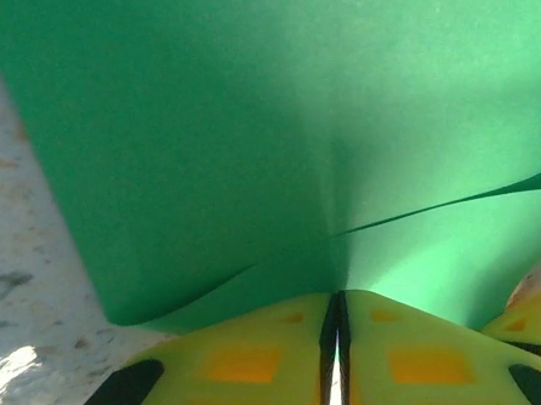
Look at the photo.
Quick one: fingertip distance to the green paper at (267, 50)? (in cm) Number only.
5.7

